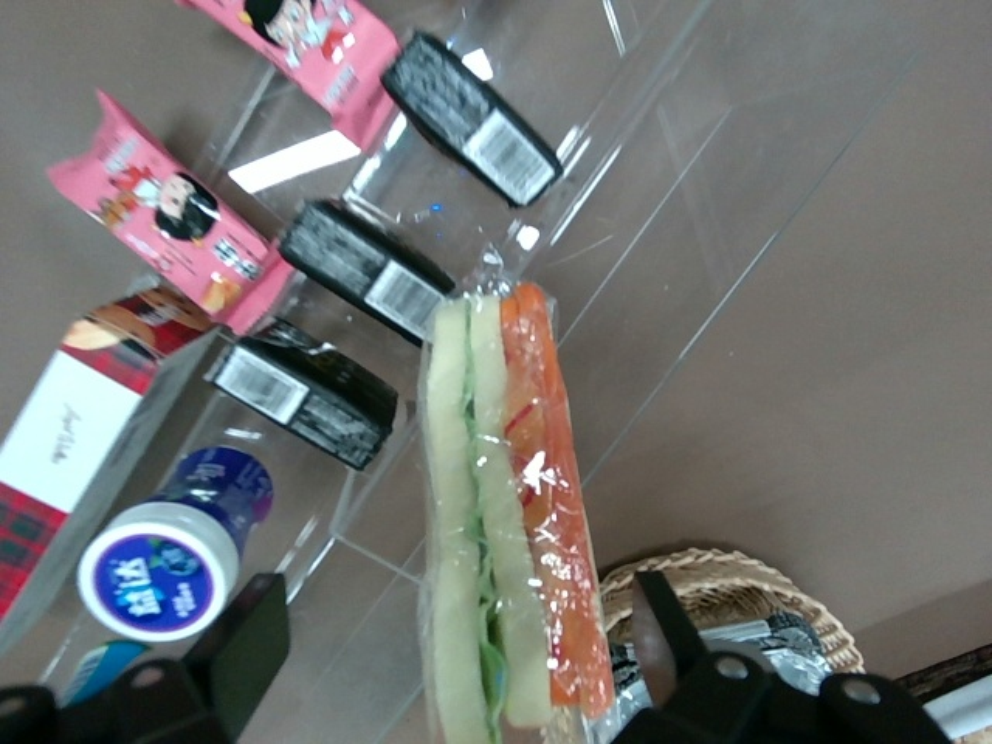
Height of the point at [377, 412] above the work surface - 13.6 centimeters
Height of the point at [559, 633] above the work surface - 23.9 centimeters
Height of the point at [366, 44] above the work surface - 6.7 centimeters
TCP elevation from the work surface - 24.9 centimeters
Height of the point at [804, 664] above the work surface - 8.9 centimeters
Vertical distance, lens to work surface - 38.4 centimeters
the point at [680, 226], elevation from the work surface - 0.0 centimeters
